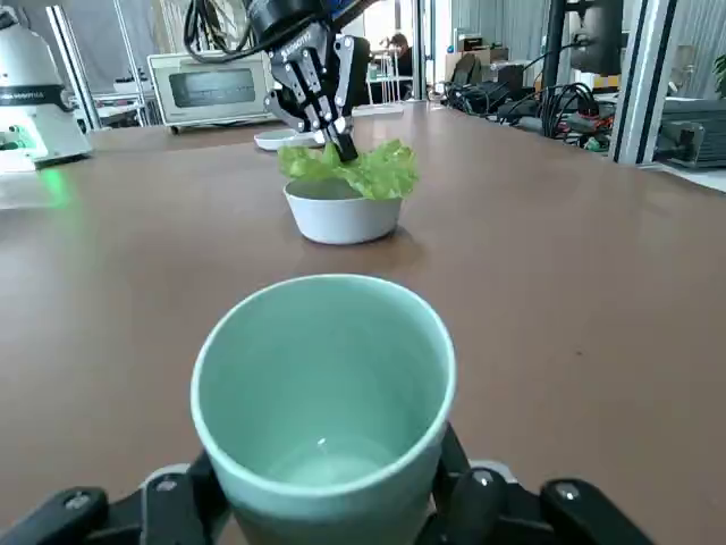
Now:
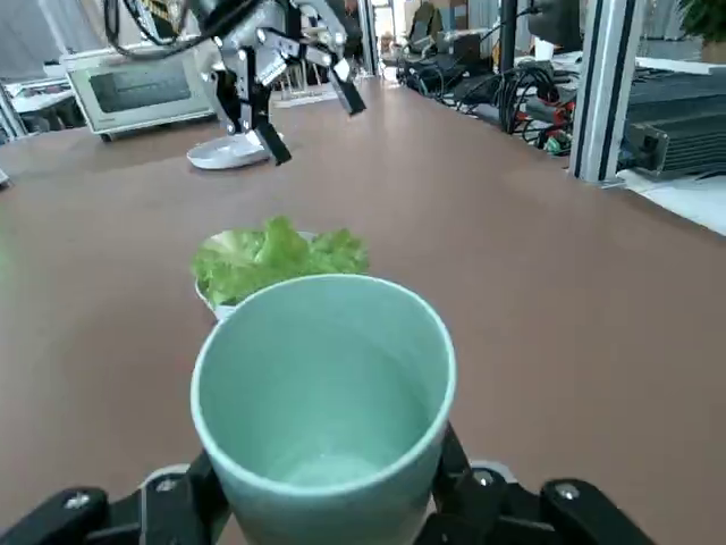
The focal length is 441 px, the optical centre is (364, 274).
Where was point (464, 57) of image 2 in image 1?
[508, 82]
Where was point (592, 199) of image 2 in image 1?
[629, 177]
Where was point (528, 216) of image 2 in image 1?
[569, 185]
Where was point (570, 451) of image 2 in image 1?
[611, 310]
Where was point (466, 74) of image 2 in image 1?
[509, 99]
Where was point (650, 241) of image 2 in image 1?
[684, 202]
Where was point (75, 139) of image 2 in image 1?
[145, 131]
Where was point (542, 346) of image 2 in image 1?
[585, 256]
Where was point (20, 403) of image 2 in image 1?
[129, 271]
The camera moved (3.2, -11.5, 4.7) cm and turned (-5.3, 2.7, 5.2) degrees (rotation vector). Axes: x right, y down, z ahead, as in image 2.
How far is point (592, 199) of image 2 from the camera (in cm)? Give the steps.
In image 1: (629, 177)
Lens distortion: small
Corrected for the turn = (629, 177) rotated by (5.3, -2.7, -5.2) degrees = (597, 113)
Parallax in y = 113 - 199 = -86 px
Pixels from centre = 113 - 274 = -161 px
Depth = (focal length * move down - pixels from centre * move ahead) / parallax = (441 * (-11.5) - (-161) * 4.7) / (-86) = (-5071.5 - (-756.7)) / (-86) = -4314.8 / (-86) = 50.2 cm
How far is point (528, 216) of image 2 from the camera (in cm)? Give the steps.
In image 1: (569, 185)
Lens distortion: small
Corrected for the turn = (569, 185) rotated by (5.3, -2.7, -5.2) degrees = (538, 126)
Parallax in y = 126 - 216 = -90 px
Pixels from centre = 126 - 274 = -148 px
Depth = (focal length * move down - pixels from centre * move ahead) / parallax = (441 * (-11.5) - (-148) * 4.7) / (-90) = (-5071.5 - (-695.6)) / (-90) = -4375.9 / (-90) = 48.6 cm
